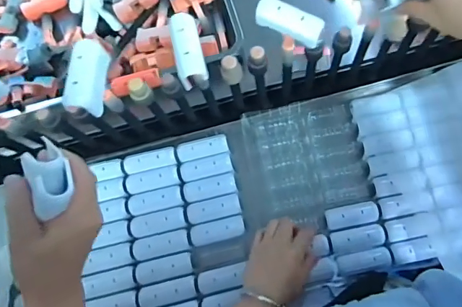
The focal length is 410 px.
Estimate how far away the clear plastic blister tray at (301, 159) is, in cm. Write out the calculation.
Edges: (234, 163), (364, 163)
Actual size ≈ 20.2 cm
Size in the image = 364 − 234 = 130 px
Distance from the camera = focal length × actual size ÷ size in the image = 410 × 20.2 ÷ 130 = 63.7 cm
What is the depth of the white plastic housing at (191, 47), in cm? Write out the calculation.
Edges: (176, 13), (193, 87)
Actual size ≈ 8.3 cm
Size in the image = √((193 − 176)² + (87 − 13)²) = 76 px
Distance from the camera = focal length × actual size ÷ size in the image = 410 × 8.3 ÷ 76 = 44.8 cm
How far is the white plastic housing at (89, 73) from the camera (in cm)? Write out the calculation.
Edges: (96, 39), (84, 111)
Actual size ≈ 7.8 cm
Size in the image = √((96 − 84)² + (111 − 39)²) = 73 px
Distance from the camera = focal length × actual size ÷ size in the image = 410 × 7.8 ÷ 73 = 43.8 cm
